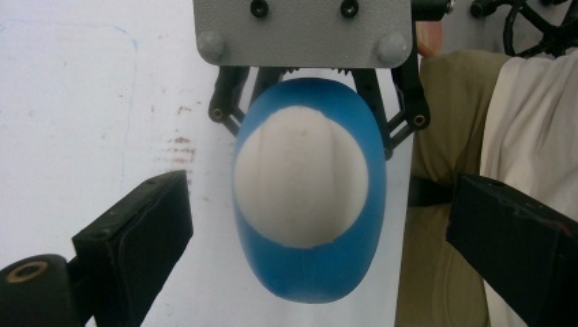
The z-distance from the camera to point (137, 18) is 12.6 in.
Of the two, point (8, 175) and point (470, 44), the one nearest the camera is point (8, 175).
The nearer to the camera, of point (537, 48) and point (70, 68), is point (70, 68).
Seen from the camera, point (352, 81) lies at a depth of 12.2 in.
